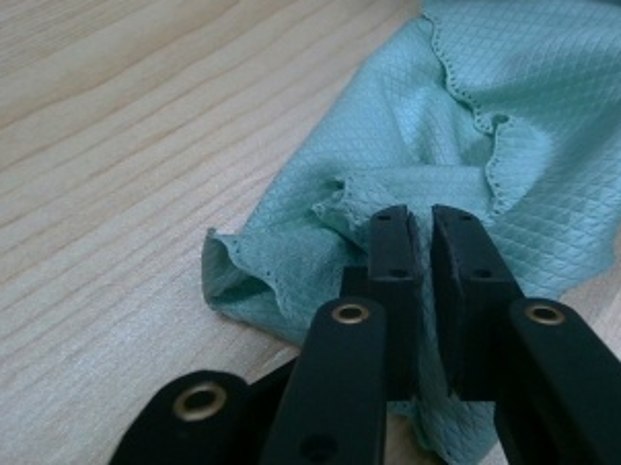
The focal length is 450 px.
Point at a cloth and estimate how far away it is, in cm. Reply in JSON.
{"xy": [558, 126], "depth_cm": 11.8}
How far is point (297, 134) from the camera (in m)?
0.132
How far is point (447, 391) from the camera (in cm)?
8.1
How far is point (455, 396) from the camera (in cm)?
7.6
